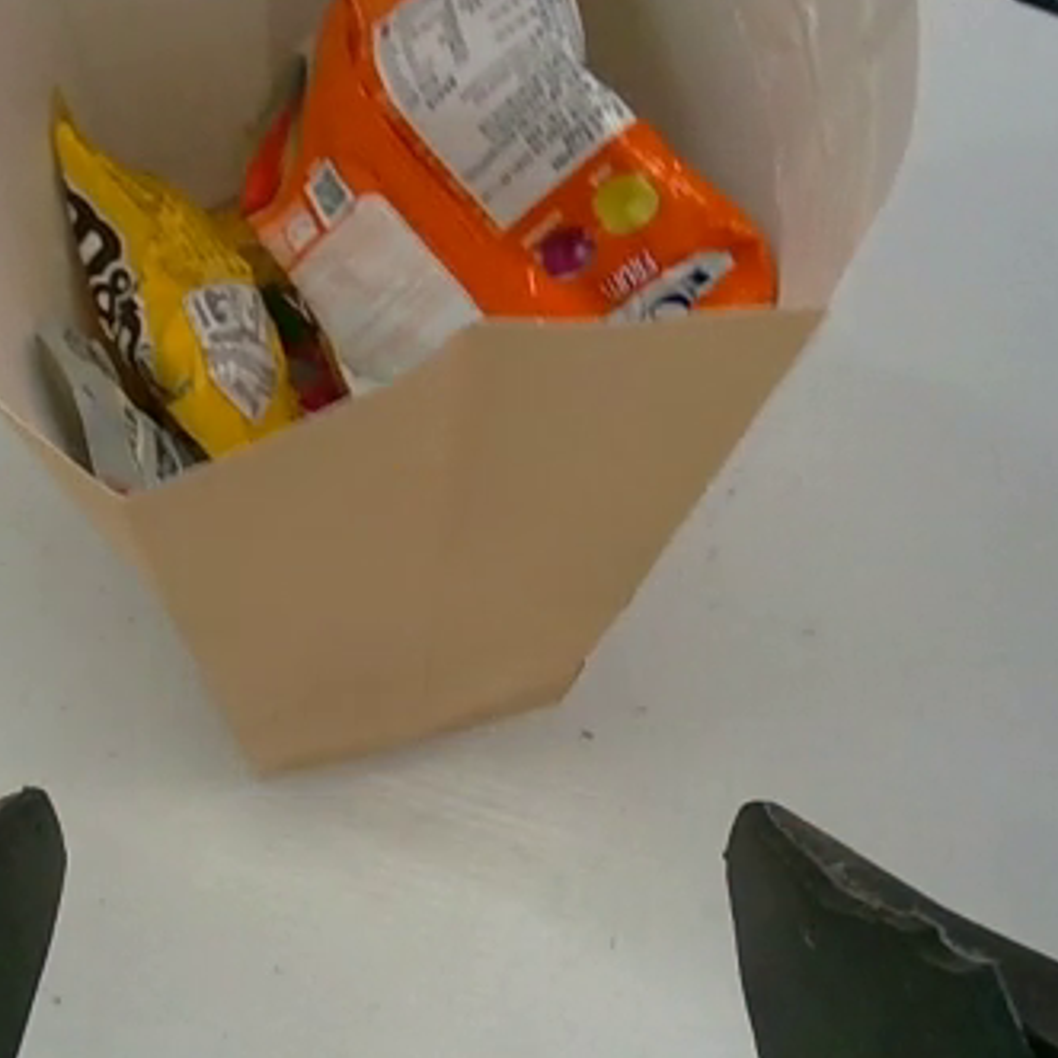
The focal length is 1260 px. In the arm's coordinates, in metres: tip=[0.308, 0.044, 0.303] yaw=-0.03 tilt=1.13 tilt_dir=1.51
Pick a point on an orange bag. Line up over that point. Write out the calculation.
Orange bag: at (449, 174)
Spot straight below the gripper: (361, 934)
Gap right in the image ≈ 0.013 m
Gap up in the image ≈ 0.162 m
Image right, in the arm's axes = (cos(yaw), sin(yaw)) = (cos(-0.03), sin(-0.03)) = (1.000, -0.030)
Image up, in the arm's axes = (-sin(yaw), cos(yaw)) = (0.030, 1.000)
Move = gap right × image right + gap up × image up = 0.013 × (1.000, -0.030) + 0.162 × (0.030, 1.000) = (0.018, 0.162) m
Target = tip + move = (0.308, 0.044) + (0.018, 0.162) = (0.326, 0.206) m
Distance to move = √(0.018² + 0.162²) = 0.163 m
Lined up before the move (within 0.02 m)? 0.163 ≥ 0.02, so no
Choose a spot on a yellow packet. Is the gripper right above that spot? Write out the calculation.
Yellow packet: at (193, 340)
Spot straight below the gripper: (361, 934)
Gap right in the image ≈ -0.046 m
Gap up in the image ≈ 0.133 m
Image right, in the arm's axes = (cos(yaw), sin(yaw)) = (cos(-0.03), sin(-0.03)) = (1.000, -0.030)
Image up, in the arm's axes = (-sin(yaw), cos(yaw)) = (0.030, 1.000)
Move = gap right × image right + gap up × image up = -0.046 × (1.000, -0.030) + 0.133 × (0.030, 1.000) = (-0.042, 0.134) m
Target = tip + move = (0.308, 0.044) + (-0.042, 0.134) = (0.266, 0.178) m
Distance to move = √((-0.042)² + 0.134²) = 0.140 m
Lined up (within 0.02 m)? 0.140 ≥ 0.02, so no
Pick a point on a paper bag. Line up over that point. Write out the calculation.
Paper bag: at (404, 570)
Spot straight below the gripper: (361, 934)
Gap right in the image ≈ 0.004 m
Gap up in the image ≈ 0.063 m
Image right, in the arm's axes = (cos(yaw), sin(yaw)) = (cos(-0.03), sin(-0.03)) = (1.000, -0.030)
Image up, in the arm's axes = (-sin(yaw), cos(yaw)) = (0.030, 1.000)
Move = gap right × image right + gap up × image up = 0.004 × (1.000, -0.030) + 0.063 × (0.030, 1.000) = (0.006, 0.063) m
Target = tip + move = (0.308, 0.044) + (0.006, 0.063) = (0.314, 0.107) m
Distance to move = √(0.006² + 0.063²) = 0.063 m
Lined up before the move (within 0.02 m)? 0.063 ≥ 0.02, so no
